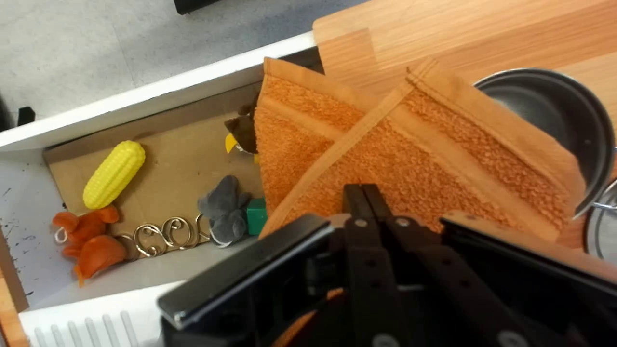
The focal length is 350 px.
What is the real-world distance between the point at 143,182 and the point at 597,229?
0.427 meters

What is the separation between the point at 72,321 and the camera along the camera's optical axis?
0.334 metres

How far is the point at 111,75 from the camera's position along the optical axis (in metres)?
0.929

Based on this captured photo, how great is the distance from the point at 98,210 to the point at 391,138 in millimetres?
365

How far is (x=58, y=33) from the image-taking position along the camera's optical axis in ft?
3.045

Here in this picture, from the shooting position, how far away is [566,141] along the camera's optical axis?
0.253m

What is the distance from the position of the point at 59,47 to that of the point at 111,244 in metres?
0.806

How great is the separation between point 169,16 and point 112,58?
19.6 centimetres

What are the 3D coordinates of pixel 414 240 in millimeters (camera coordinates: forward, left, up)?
(113, -33, -21)

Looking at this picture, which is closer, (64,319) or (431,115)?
(431,115)

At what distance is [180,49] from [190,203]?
24.43 inches

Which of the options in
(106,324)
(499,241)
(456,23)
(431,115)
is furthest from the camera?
(106,324)

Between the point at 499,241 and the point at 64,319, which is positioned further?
the point at 64,319

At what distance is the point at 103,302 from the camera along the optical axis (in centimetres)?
32.8

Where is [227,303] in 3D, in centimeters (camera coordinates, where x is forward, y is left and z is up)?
(8.5, 2.0, -3.1)

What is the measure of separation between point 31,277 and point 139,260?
0.100 meters

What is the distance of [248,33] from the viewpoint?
33.41 inches

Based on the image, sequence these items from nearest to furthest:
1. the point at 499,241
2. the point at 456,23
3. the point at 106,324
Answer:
the point at 499,241 → the point at 456,23 → the point at 106,324

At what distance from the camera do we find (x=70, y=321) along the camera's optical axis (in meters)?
0.335

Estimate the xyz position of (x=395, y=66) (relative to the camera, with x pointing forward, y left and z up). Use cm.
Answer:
(25.8, -6.2, 7.9)

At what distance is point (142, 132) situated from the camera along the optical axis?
385mm

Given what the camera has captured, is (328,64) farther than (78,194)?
No

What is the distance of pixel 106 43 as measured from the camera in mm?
912
